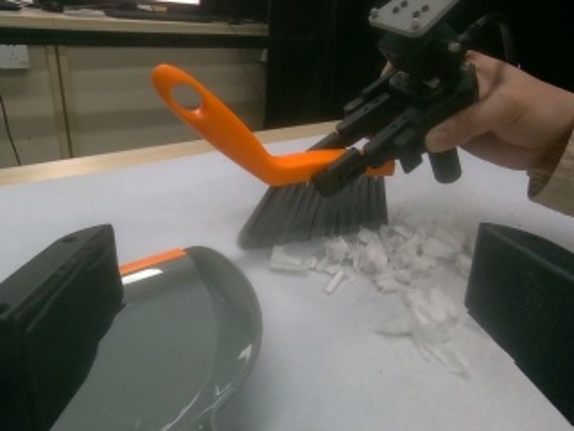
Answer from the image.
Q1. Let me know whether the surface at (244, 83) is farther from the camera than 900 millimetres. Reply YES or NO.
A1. YES

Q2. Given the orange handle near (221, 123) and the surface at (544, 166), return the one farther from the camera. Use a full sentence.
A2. Of the orange handle near (221, 123) and the surface at (544, 166), the one farther from the camera is the surface at (544, 166).

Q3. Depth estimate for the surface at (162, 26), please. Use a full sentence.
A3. The camera's distance to the surface at (162, 26) comes out to 1192 millimetres.

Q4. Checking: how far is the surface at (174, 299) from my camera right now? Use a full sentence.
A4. Looking through the camera, the surface at (174, 299) is about 248 millimetres away.

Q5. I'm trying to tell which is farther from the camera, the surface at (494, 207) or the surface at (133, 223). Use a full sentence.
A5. Comparing how far the surface at (494, 207) and the surface at (133, 223) are from the camera, the farther is the surface at (494, 207).

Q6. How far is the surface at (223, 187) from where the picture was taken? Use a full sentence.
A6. Relative to the camera, the surface at (223, 187) sits at a depth of 404 millimetres.

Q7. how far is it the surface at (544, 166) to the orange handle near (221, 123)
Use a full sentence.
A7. distance from the surface at (544, 166) to the orange handle near (221, 123) is roughly 248 millimetres

